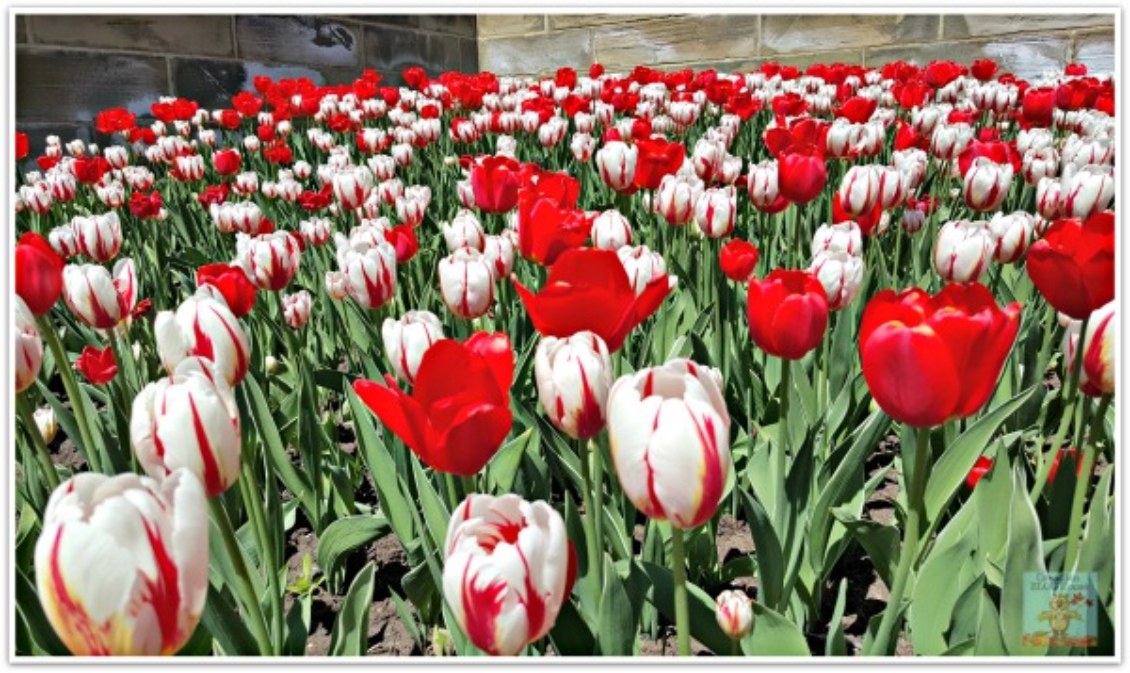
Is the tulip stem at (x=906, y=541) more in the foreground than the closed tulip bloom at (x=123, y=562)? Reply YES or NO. NO
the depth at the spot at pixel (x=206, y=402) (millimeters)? 582 mm
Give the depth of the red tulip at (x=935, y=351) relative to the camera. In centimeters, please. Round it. 58 cm
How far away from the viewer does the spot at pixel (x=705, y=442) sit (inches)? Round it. 21 in
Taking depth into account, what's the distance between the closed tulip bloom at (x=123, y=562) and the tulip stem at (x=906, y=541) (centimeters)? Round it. 36 cm
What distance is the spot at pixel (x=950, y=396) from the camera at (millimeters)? 585 mm
